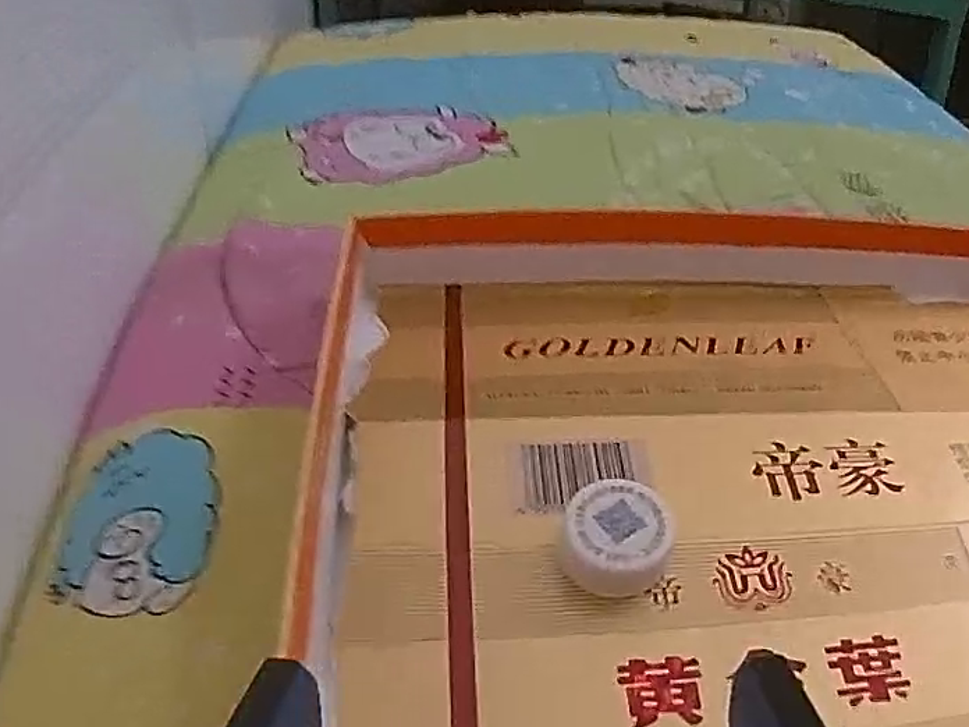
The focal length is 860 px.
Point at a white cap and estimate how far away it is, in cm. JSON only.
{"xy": [614, 535], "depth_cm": 21.4}
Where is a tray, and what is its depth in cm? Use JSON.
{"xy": [820, 240], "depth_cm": 32.1}
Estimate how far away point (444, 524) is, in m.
0.230
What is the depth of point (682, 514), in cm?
23.6
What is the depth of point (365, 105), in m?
0.488
